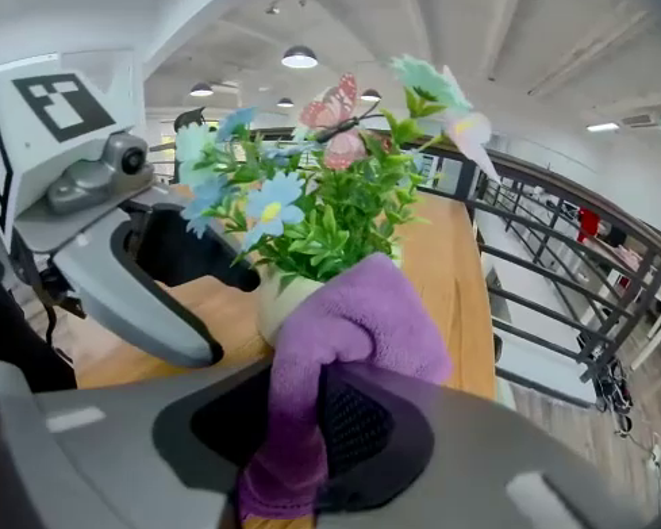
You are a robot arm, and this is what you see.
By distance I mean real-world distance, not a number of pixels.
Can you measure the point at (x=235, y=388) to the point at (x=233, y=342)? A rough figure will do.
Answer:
4 inches
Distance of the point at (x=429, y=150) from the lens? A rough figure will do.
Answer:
31 inches
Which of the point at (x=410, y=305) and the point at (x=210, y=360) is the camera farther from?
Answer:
the point at (x=410, y=305)
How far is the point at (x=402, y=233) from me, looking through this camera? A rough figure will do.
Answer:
15 inches
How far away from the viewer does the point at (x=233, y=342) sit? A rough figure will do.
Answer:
6 inches
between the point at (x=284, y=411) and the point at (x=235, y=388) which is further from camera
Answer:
the point at (x=284, y=411)
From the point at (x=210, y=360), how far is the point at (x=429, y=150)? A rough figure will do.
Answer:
39 inches
